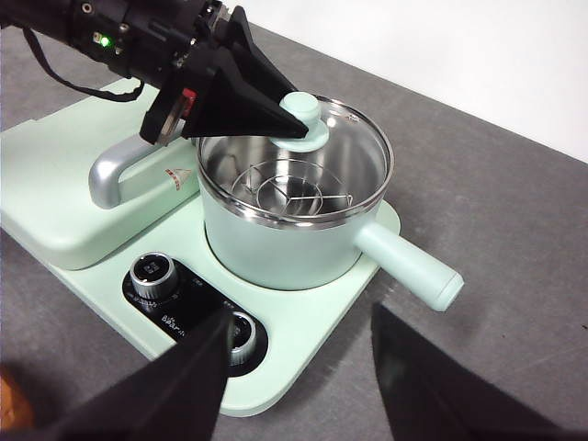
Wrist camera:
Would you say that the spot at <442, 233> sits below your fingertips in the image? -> no
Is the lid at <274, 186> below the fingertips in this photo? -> no
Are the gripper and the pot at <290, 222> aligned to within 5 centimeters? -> yes
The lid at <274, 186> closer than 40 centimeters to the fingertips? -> yes
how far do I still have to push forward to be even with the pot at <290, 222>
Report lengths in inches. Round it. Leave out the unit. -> 6
